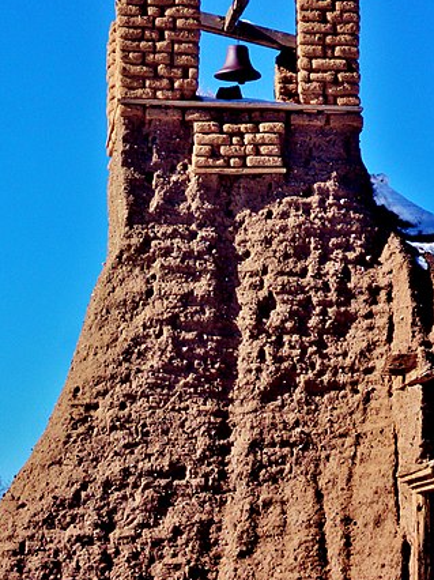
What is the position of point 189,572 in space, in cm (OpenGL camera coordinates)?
(-28, -286, -1893)

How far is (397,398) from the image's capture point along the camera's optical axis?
764 inches

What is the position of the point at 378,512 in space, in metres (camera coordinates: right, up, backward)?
(1.65, -2.27, -19.02)

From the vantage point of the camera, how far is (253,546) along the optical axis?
19.0 meters

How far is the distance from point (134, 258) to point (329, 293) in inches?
84.8

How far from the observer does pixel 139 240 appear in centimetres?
2022

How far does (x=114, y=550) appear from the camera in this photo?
1904cm

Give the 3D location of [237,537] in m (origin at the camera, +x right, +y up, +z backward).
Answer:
(0.21, -2.52, -19.07)

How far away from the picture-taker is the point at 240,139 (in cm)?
2047

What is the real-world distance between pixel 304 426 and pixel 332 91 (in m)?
3.86

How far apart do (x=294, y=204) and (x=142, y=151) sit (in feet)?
5.80

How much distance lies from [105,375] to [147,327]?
2.25 ft

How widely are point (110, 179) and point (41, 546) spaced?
14.2ft

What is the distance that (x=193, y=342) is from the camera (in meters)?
19.9

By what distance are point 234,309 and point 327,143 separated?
85.8 inches

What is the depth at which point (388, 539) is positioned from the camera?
18865mm

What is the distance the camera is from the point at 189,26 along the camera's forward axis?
67.7 ft

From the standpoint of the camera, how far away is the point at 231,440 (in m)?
19.5
